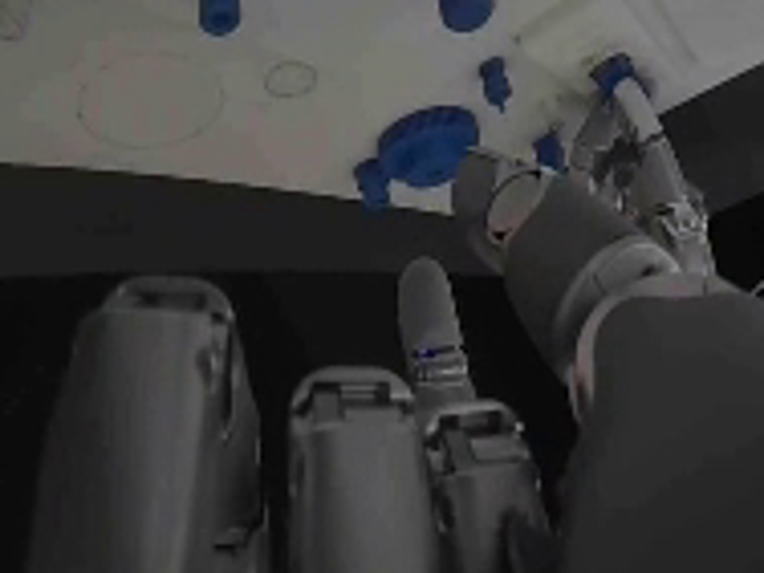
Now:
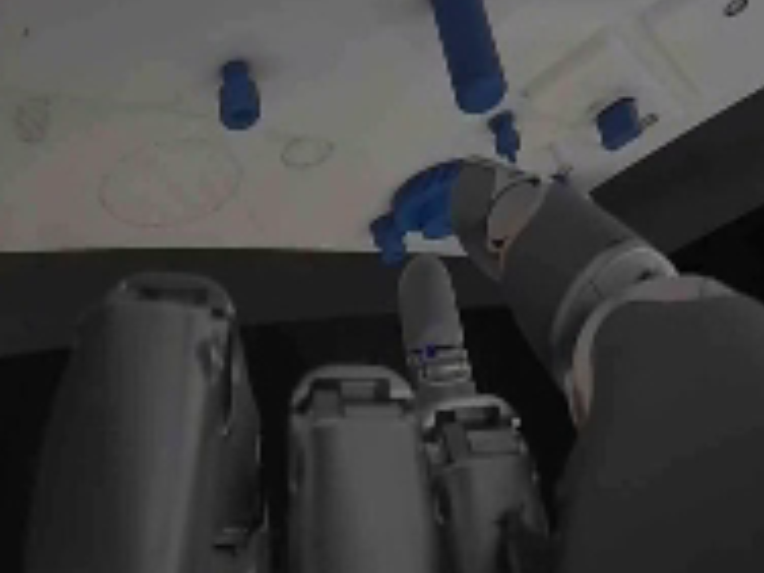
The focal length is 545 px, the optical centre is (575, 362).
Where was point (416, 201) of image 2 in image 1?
[401, 145]
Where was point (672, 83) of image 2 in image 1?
[670, 45]
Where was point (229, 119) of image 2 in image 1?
[209, 25]
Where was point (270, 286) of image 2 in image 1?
[249, 229]
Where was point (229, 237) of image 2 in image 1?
[209, 168]
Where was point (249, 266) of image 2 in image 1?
[229, 202]
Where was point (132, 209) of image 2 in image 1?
[110, 126]
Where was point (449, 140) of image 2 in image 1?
[438, 81]
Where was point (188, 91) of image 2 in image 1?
out of view
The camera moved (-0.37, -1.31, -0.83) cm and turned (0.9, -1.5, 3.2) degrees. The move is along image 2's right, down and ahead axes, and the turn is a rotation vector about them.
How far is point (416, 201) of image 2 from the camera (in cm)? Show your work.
Same point in image 1: (401, 145)
Lens distortion: too large to triangulate
Estimated depth ≈ 29.3 cm
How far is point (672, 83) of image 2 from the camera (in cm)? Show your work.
Same point in image 1: (670, 45)
Lens distortion: too large to triangulate
Estimated depth ≈ 29.5 cm
